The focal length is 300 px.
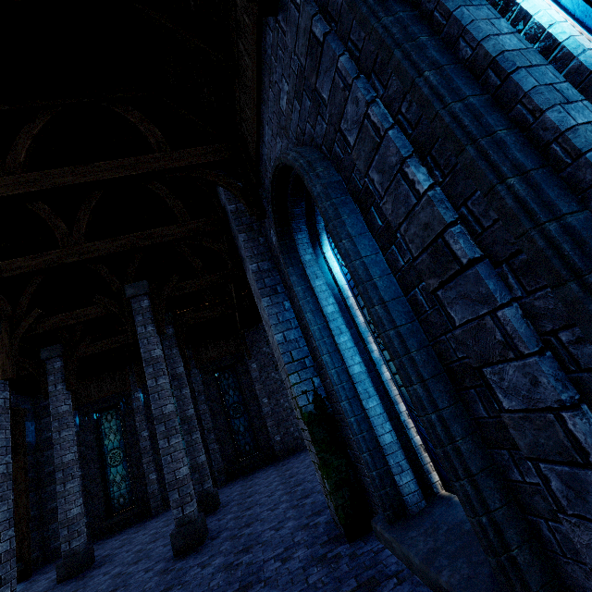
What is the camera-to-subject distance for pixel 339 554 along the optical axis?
14.0ft

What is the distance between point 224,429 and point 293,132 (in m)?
15.2

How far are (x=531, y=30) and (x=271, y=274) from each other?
16.5 feet

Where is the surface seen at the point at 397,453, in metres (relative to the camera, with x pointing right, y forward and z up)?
(1.13, 3.32, -1.77)

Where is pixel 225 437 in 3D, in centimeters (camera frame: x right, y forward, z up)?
(-362, 1514, -722)

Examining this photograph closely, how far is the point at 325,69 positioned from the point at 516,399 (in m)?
2.52

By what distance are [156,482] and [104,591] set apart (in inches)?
314

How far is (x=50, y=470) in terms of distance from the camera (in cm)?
1352

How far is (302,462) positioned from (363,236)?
1193 centimetres

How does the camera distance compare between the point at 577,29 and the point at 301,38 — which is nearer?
the point at 577,29

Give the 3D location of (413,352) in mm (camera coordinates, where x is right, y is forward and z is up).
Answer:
(823, 2066, -397)

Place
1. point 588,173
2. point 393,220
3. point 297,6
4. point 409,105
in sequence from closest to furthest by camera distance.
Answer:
point 588,173 → point 409,105 → point 393,220 → point 297,6

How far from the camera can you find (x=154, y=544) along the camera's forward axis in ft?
28.6

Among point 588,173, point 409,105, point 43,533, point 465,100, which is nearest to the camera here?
point 588,173

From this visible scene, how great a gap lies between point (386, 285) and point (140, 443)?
16.3 meters

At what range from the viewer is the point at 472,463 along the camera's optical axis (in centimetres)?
183

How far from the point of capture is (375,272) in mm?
2283

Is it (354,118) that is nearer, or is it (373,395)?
(354,118)

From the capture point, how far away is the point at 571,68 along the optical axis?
1213 millimetres

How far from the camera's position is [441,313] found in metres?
1.91

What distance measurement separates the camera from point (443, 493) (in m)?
3.19

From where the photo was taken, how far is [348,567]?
387 cm

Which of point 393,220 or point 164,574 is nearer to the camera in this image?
point 393,220
